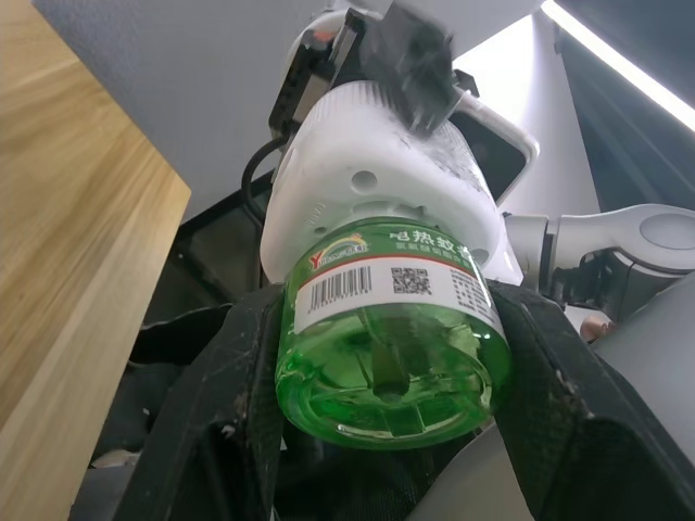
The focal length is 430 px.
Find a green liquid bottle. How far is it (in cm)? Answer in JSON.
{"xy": [390, 348], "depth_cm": 6.8}
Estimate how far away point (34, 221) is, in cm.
31.9
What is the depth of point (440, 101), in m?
0.096
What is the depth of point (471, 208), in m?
0.090
